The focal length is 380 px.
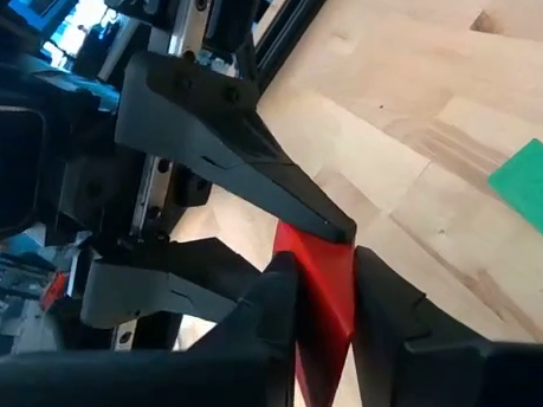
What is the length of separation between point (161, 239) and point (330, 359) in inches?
3.80

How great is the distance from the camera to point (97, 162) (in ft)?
0.455

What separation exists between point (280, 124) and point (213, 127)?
1.078ft

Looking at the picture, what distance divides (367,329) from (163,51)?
11.9cm

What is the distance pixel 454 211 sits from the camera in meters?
0.230

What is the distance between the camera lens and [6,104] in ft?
0.391

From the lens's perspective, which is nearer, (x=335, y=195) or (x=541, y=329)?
(x=541, y=329)

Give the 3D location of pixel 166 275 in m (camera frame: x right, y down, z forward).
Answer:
(-0.037, 0.025, 0.136)

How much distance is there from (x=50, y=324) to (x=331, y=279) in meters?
0.121

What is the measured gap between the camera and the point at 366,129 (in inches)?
12.77

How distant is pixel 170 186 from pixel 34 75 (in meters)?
0.060

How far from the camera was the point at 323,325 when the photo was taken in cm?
8.6

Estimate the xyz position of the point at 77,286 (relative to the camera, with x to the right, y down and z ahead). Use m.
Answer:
(-0.073, 0.031, 0.146)

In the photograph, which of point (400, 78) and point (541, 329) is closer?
point (541, 329)

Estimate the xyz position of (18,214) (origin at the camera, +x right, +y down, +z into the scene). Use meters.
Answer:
(-0.087, 0.004, 0.134)

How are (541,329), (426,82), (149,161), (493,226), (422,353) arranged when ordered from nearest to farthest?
(422,353) < (149,161) < (541,329) < (493,226) < (426,82)

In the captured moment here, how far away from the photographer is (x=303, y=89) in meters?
0.437

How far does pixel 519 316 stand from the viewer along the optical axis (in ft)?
0.594

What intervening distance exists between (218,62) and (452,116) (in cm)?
17.4

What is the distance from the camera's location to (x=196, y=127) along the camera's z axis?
121mm

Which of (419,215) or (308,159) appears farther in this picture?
(308,159)

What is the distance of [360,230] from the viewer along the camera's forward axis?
0.285 meters

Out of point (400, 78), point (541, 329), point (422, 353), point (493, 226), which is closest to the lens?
point (422, 353)
